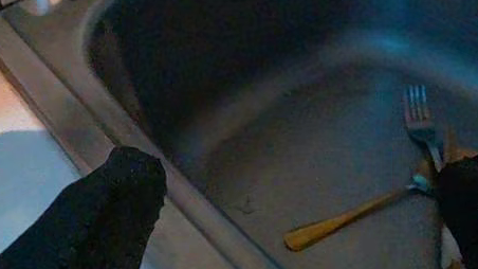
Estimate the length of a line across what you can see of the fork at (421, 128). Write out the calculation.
Physical size ≈ 2.6 cm
Edge pixels: (408, 132), (434, 126)
Size in the image = √((434 − 408)² + (132 − 126)²) = 27 px
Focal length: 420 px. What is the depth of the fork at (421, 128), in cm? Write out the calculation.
Distance from the camera = focal length × physical size ÷ size in the image = 420 × 2.6 ÷ 27 = 40.4 cm
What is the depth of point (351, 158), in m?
0.398
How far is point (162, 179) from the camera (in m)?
0.102
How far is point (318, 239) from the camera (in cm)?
34.8
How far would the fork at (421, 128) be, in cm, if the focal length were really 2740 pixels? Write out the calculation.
Distance from the camera = focal length × physical size ÷ size in the image = 2740 × 2.6 ÷ 27 = 263.9 cm
